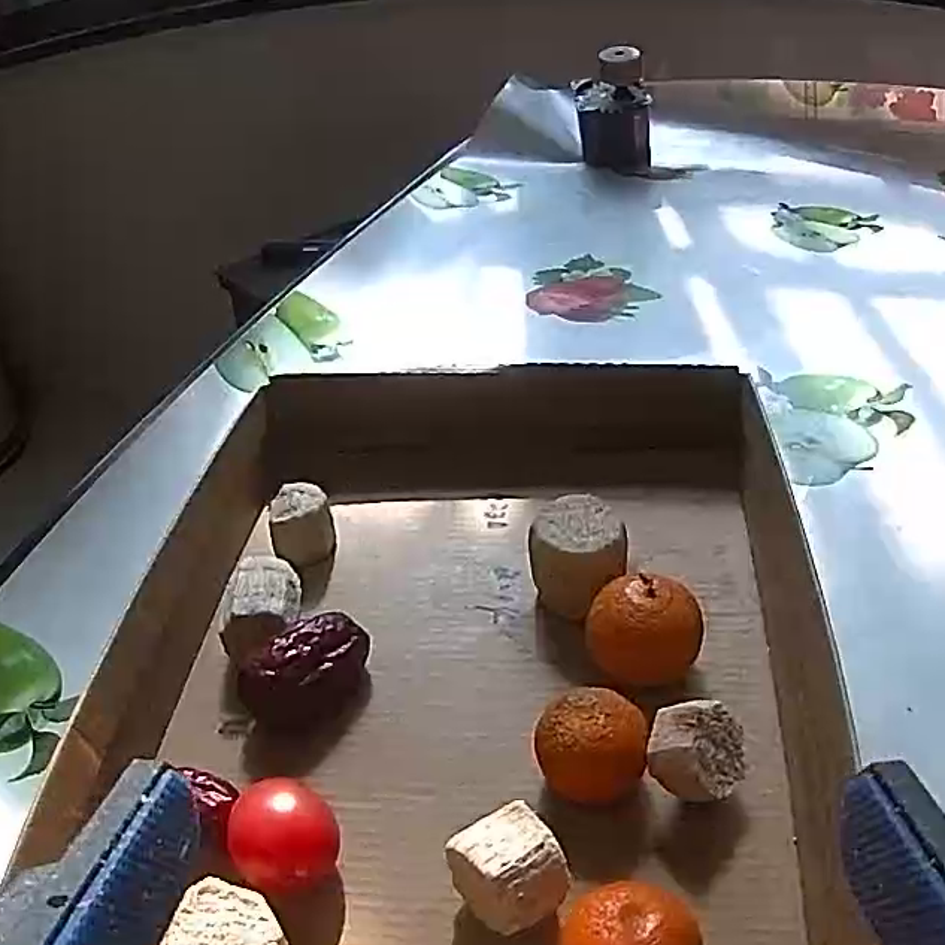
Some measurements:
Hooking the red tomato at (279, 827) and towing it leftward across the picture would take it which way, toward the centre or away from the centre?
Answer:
Away from the centre.
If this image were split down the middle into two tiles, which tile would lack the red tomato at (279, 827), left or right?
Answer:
Right.
